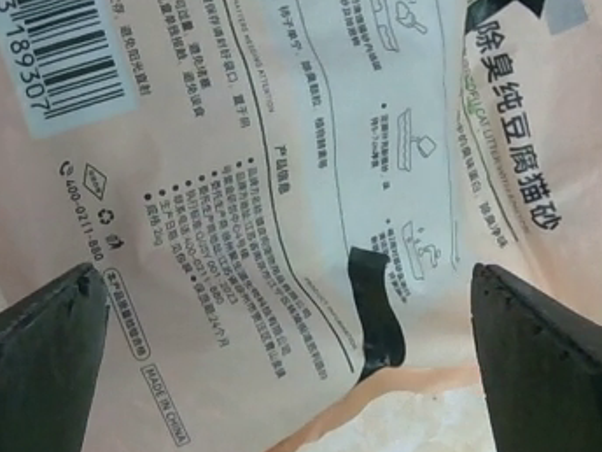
| which nearer the point at <515, 104> vs the point at <238, 135> | the point at <238, 135> |
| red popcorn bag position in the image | not in view |
| bag pixel | <244, 37> |
| depth at the point at <58, 438> | 12 centimeters |
